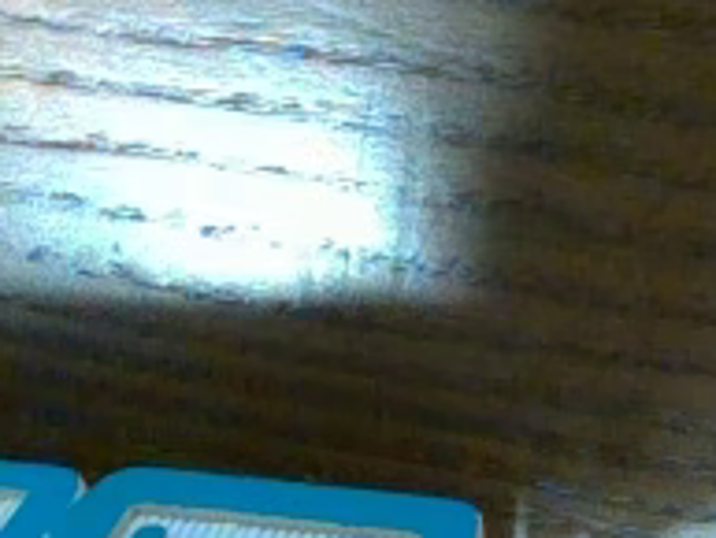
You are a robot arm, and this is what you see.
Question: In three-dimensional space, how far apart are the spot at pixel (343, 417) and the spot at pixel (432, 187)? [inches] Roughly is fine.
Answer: 1

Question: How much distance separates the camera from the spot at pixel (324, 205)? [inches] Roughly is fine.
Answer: 4

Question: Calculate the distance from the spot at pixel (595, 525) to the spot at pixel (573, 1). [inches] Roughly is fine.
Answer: 2

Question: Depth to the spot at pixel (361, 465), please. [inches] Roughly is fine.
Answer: 4

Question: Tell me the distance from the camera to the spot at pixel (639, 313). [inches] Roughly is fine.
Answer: 4

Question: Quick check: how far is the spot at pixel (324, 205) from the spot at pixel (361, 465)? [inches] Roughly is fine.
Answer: 1

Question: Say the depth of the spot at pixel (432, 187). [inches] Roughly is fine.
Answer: 4

